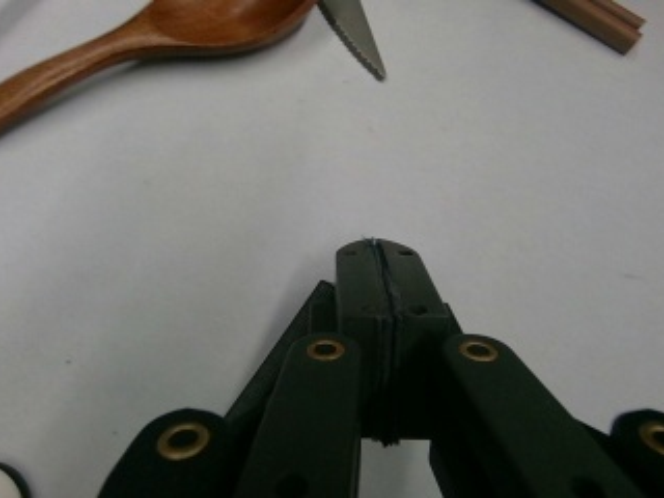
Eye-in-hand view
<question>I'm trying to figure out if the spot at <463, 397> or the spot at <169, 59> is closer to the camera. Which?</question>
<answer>The spot at <463, 397>.</answer>
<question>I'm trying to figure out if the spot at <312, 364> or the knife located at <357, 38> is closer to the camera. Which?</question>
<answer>The spot at <312, 364>.</answer>
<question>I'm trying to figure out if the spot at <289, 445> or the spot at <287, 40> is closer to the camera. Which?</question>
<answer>The spot at <289, 445>.</answer>
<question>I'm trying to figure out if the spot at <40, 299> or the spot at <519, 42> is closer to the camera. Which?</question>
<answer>The spot at <40, 299>.</answer>
